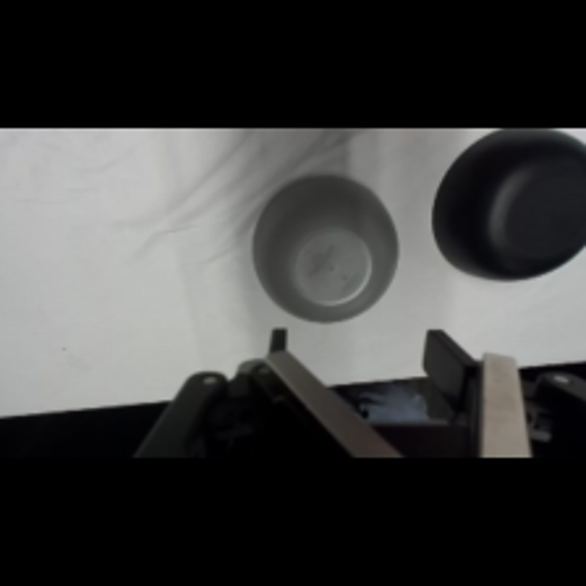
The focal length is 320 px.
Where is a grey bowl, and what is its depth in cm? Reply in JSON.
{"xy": [325, 249], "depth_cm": 32.3}
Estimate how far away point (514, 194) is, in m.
0.323
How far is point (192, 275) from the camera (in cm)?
39.6
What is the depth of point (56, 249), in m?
0.378
